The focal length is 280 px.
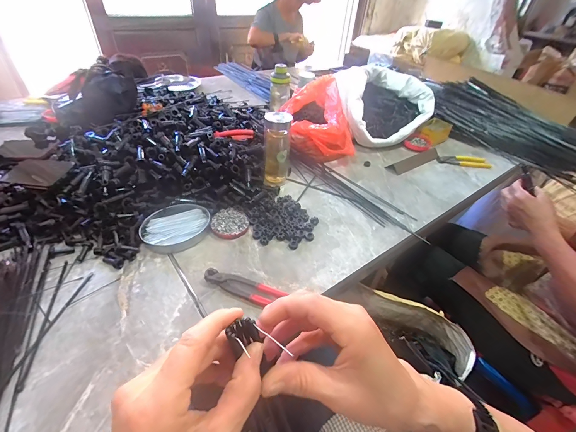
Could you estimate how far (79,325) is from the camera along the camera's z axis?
0.428 metres

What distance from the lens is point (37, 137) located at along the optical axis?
74.3 cm

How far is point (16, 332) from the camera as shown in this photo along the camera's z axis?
1.321 ft

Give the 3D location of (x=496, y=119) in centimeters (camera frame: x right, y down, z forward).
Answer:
(74.8, -34.5, 101.4)

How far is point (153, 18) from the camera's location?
173.7 cm

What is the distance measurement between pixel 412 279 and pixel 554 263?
0.349 metres

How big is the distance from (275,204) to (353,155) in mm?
322

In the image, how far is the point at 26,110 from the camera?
35.04 inches

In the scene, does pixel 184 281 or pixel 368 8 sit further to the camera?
pixel 368 8

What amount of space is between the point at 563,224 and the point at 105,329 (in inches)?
39.68

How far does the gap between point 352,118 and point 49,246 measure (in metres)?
0.822

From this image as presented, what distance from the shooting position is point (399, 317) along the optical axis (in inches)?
26.55

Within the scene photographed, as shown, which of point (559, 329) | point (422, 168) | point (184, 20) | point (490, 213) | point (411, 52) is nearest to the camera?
point (559, 329)

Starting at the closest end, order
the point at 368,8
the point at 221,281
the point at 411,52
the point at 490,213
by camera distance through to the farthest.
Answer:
the point at 221,281 → the point at 490,213 → the point at 411,52 → the point at 368,8

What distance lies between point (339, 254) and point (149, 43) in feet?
6.561

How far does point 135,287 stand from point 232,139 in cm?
43.2

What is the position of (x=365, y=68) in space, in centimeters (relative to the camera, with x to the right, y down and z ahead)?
(25.4, -48.0, 92.3)

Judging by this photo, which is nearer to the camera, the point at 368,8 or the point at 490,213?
the point at 490,213

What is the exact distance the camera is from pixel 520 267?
2.607 ft

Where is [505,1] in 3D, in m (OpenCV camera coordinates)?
(1.415, -1.394, 1.844)

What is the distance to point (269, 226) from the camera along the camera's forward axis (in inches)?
23.99

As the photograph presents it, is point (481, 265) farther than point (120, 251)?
Yes

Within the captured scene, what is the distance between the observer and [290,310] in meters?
0.214
